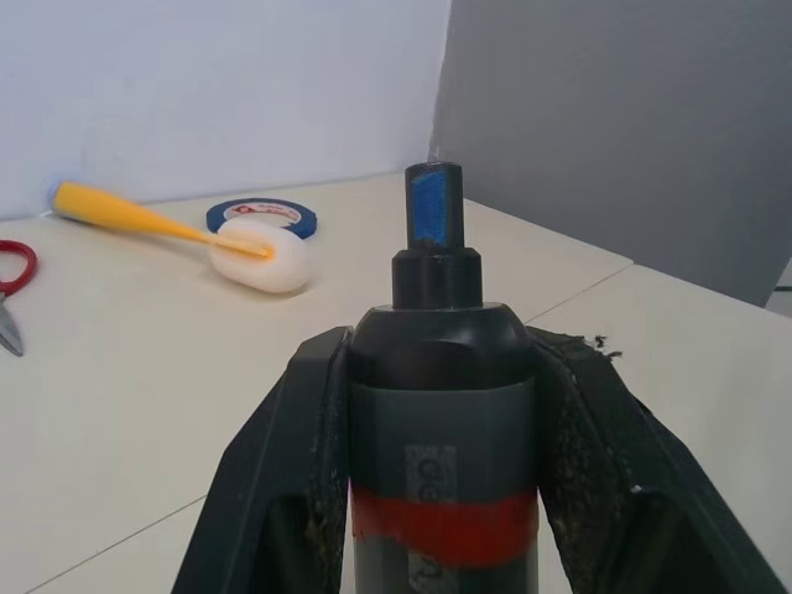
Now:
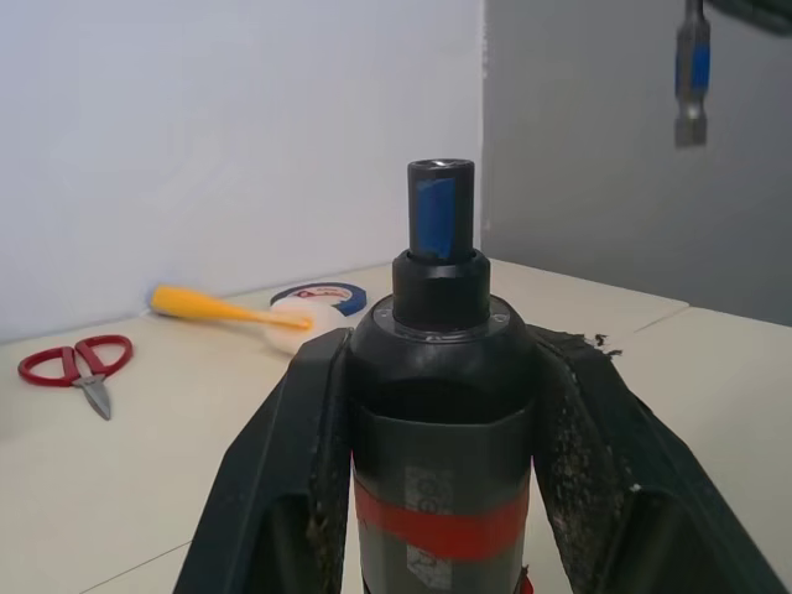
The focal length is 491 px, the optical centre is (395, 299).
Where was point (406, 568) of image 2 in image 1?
on the gripper
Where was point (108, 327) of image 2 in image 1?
[1, 229]
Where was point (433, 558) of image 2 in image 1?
moved
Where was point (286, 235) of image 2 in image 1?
[223, 138]
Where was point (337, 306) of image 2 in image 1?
[289, 228]
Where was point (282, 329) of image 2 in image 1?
[233, 255]
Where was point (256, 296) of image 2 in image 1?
[188, 205]
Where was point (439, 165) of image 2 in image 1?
moved
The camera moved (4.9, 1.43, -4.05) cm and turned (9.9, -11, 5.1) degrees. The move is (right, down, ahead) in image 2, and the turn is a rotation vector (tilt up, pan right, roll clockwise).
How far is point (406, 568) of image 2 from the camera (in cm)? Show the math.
In image 1: it moves with the camera, so can't triangulate
Depth ≈ 8.8 cm
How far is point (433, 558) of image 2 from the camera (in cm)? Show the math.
In image 1: it moved, so can't triangulate
Depth ≈ 8.5 cm
